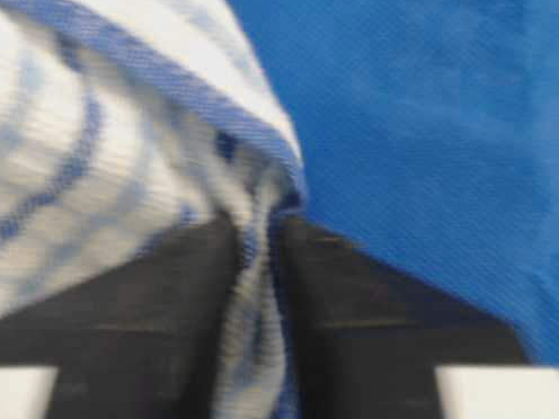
the plain blue sheet at x=442, y=110 range from camera: 17.8 centimetres
depth at the spot at x=101, y=192: 13.6 centimetres
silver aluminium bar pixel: Not found
the spot at x=195, y=277 distance from the spot at x=481, y=189: 8.8 centimetres
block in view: N
